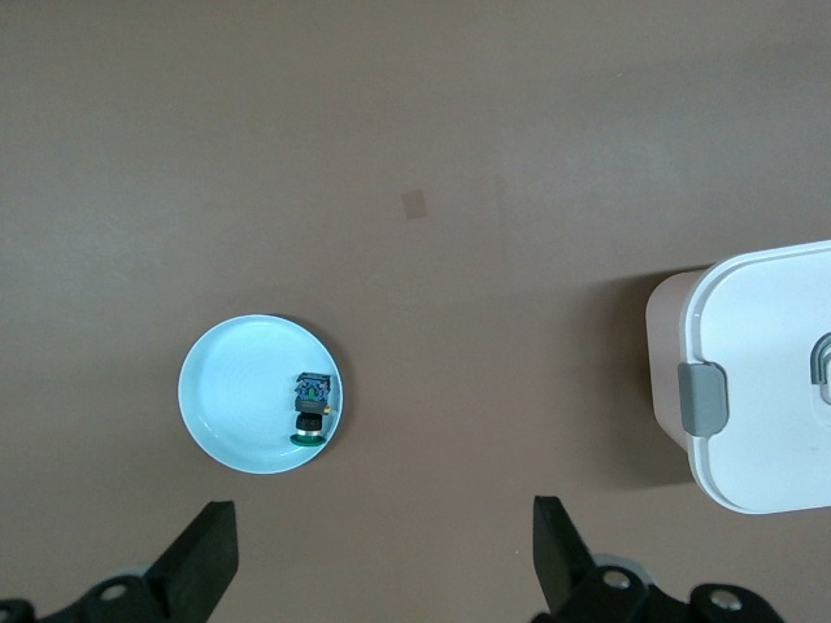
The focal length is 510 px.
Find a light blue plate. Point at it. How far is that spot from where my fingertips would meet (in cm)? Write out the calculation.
Where the fingertips would meet: pixel (388, 507), depth ≈ 16.4 cm
Light blue plate: pixel (238, 379), depth ≈ 58.0 cm
Forward = object depth − fingertip depth = 58.0 − 16.4 = 41.6 cm
Right of the fingertips ≈ -19.9 cm
Down from the fingertips ≈ 1.0 cm
Distance = √(forward² + right² + down²) = √(41.6² + (-19.9)² + 1.0²) = 46.1 cm
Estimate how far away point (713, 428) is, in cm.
43.4
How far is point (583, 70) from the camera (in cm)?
54.6
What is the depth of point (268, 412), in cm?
58.6
